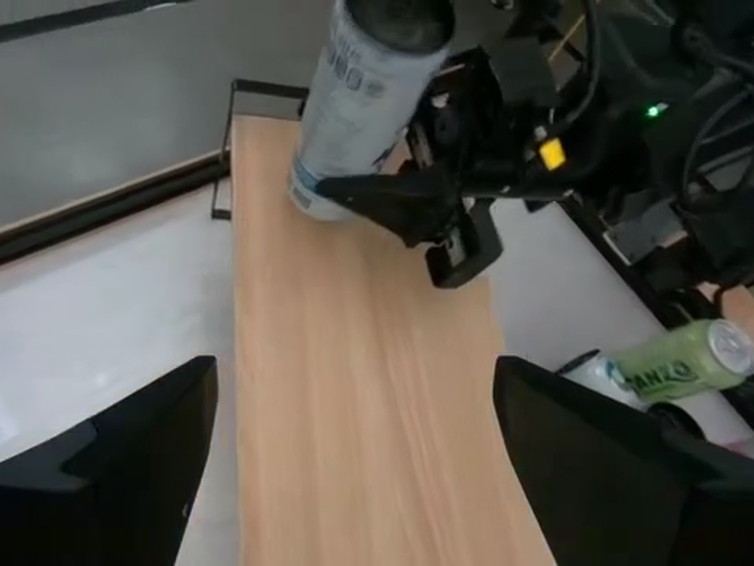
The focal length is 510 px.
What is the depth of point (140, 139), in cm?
154.4
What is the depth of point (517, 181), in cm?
30.2
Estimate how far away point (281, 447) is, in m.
0.297
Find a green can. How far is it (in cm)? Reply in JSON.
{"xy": [701, 359], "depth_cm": 46.0}
